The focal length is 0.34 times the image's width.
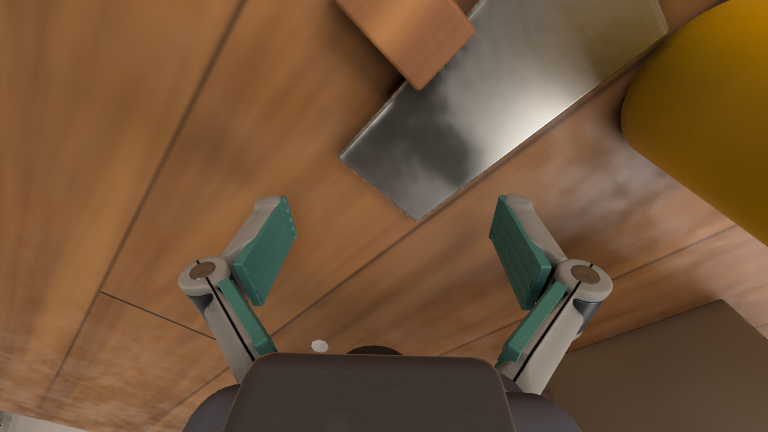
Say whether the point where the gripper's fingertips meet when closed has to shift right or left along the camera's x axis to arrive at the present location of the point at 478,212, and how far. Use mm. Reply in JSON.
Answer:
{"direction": "right", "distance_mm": 52}

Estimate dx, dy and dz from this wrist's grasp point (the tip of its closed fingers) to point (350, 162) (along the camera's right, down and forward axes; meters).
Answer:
(-0.020, -0.027, 0.006)

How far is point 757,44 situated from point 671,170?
0.04 m

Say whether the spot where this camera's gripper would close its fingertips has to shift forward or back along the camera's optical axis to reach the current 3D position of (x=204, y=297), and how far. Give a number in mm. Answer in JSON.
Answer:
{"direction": "back", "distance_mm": 46}

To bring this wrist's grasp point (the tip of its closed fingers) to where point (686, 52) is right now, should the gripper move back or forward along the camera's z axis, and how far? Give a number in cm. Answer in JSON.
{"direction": "back", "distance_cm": 3.6}

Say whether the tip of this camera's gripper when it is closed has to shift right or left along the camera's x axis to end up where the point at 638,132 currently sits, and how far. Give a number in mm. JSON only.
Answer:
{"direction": "right", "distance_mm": 104}

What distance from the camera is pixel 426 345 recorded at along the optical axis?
10.06 inches

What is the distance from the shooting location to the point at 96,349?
285 mm

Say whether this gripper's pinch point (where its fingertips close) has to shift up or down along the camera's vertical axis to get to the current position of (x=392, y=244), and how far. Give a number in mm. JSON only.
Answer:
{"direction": "down", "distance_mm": 19}

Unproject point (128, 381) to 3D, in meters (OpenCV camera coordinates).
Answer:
(-0.298, 0.193, 0.329)

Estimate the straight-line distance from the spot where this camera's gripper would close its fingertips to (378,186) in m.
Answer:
0.02

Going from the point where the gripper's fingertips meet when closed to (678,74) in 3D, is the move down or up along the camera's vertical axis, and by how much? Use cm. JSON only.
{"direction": "up", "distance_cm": 5.0}

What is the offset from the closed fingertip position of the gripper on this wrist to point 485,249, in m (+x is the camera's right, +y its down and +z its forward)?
(0.062, 0.022, 0.046)

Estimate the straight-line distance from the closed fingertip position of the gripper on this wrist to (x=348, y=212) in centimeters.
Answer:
4.1

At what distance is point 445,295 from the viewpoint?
8.35 inches

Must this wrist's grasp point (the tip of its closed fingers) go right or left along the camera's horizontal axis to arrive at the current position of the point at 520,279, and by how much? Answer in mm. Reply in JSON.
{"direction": "right", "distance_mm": 47}

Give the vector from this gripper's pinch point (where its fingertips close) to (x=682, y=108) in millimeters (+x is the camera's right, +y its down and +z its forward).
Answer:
(99, -37, -39)

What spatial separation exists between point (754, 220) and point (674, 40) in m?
0.07

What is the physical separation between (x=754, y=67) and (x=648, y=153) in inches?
1.71

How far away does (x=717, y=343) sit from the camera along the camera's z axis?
7.48 inches
